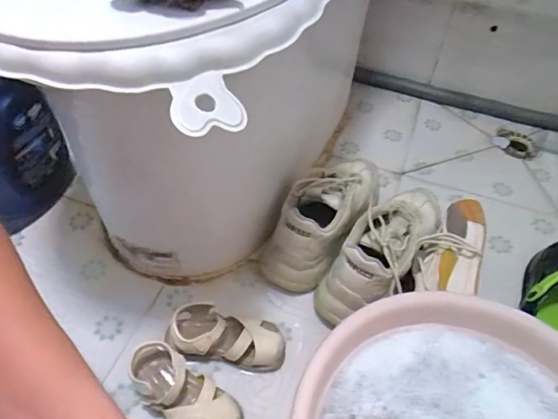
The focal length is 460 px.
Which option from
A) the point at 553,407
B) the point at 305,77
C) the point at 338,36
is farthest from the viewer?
the point at 305,77

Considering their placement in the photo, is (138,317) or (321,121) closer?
(138,317)

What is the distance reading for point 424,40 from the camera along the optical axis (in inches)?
41.39

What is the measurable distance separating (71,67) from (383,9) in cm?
84.7

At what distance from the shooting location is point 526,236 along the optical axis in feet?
2.66

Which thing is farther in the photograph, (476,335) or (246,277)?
(246,277)

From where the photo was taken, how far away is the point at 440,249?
0.66m

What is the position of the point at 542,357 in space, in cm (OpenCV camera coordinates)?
(29.6, 16.6, 51.8)

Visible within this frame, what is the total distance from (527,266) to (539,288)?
11.8 centimetres

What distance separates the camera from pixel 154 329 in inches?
25.32

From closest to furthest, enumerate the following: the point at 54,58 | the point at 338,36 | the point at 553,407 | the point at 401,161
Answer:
the point at 54,58 < the point at 553,407 < the point at 401,161 < the point at 338,36

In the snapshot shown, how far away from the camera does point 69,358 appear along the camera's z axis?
31.2 centimetres

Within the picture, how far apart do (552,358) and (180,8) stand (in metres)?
0.52

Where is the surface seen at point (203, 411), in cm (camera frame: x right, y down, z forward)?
(-8.7, 23.4, 53.3)

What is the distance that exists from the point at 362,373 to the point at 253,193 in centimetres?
27.5

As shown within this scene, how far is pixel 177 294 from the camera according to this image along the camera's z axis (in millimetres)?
684

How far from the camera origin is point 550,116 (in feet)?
3.25

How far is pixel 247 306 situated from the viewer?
685 millimetres

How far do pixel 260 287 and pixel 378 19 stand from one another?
70.5cm

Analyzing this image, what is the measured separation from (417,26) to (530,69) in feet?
0.84

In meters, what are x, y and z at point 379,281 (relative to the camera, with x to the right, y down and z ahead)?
(0.132, 0.096, 0.609)

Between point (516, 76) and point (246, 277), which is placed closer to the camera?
point (246, 277)

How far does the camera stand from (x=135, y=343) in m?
0.62
